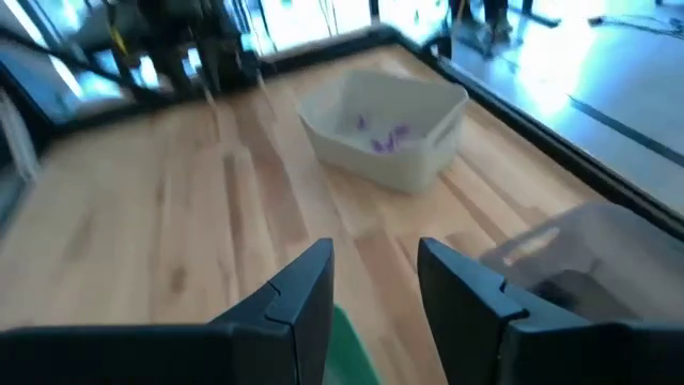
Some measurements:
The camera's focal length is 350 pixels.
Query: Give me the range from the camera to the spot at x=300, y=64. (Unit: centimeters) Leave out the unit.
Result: 75.2
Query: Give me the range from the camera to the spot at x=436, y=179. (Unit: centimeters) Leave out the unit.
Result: 43.9
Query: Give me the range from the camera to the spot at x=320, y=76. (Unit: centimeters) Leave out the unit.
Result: 70.5
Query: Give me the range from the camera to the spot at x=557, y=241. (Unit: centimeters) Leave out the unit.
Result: 29.3
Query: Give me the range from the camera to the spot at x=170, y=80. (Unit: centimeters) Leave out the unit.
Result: 50.4
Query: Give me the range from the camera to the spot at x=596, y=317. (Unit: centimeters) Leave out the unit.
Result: 28.5
